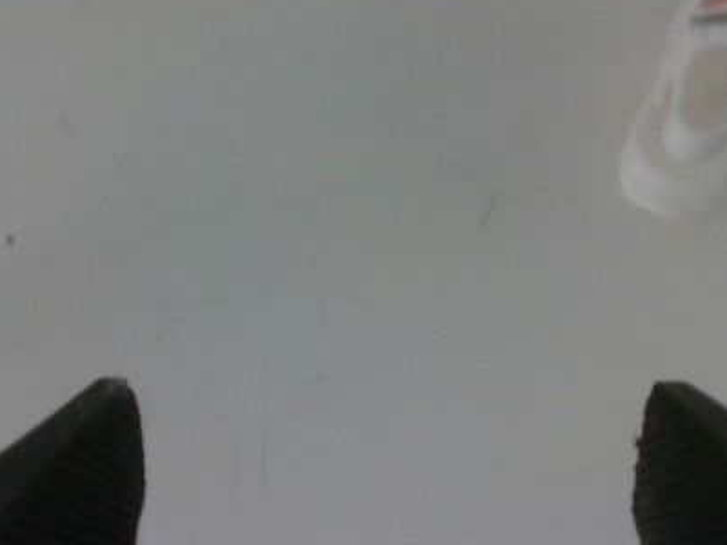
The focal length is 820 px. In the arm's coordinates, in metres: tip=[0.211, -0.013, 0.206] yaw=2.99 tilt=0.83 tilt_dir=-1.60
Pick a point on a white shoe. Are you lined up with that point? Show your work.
White shoe: at (718, 91)
Spot straight below the gripper: below the picture
Gap right in the picture ≈ 0.110 m
Gap up in the picture ≈ 0.151 m
Picture right, in the arm's axes = (cos(yaw), sin(yaw)) = (cos(2.99), sin(2.99)) = (-0.989, 0.151)
Picture up, in the arm's axes = (-sin(yaw), cos(yaw)) = (-0.151, -0.989)
Move = gap right * picture right + gap up * picture up = 0.110 * (-0.989, 0.151) + 0.151 * (-0.151, -0.989) = (-0.132, -0.133) m
Target = tip + move = (0.211, -0.013) + (-0.132, -0.133) = (0.079, -0.146) m
Length of the move = sqrt((-0.132)^2 + (-0.133)^2) = 0.187 m
Lined up (within 0.02 m)? 0.187 >= 0.02, so no
